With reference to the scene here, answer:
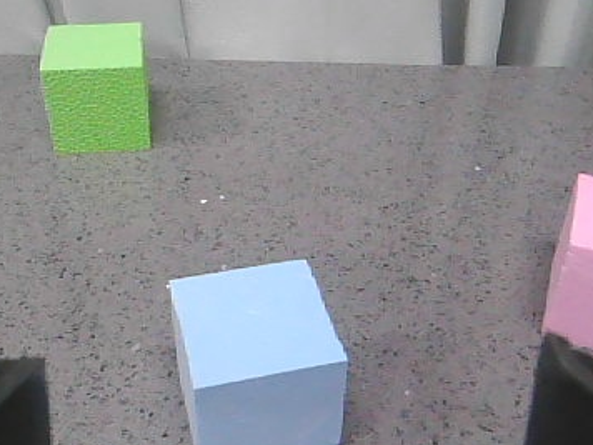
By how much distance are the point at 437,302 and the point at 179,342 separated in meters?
0.15

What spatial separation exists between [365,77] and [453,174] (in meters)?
0.13

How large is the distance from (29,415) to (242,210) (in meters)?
0.38

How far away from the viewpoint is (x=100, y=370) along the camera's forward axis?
14.97 inches

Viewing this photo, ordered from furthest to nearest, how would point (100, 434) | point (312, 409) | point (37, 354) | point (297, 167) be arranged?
point (297, 167), point (37, 354), point (100, 434), point (312, 409)

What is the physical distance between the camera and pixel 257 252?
449mm

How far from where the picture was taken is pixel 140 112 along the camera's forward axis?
0.51 meters

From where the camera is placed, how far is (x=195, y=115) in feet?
1.84

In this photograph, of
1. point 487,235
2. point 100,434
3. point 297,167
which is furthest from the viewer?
point 297,167

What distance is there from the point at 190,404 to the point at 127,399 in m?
0.06

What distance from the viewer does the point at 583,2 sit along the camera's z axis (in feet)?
2.02

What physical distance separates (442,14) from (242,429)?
0.41 meters

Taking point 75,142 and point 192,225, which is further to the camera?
point 75,142

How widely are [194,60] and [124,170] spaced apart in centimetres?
15.2

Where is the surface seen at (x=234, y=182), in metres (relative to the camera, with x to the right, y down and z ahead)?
(-0.038, -0.025, 0.500)

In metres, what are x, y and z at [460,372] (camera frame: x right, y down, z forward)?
(0.077, 0.070, 0.384)

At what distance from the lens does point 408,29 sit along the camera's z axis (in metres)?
0.61

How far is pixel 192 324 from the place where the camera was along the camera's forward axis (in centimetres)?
32.0

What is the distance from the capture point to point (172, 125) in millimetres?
550

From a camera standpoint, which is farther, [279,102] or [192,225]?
[279,102]

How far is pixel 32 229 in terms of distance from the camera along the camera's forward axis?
1.513 ft

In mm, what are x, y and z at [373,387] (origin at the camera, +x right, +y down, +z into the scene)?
(36, 76, 376)

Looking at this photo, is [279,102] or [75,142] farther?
[279,102]
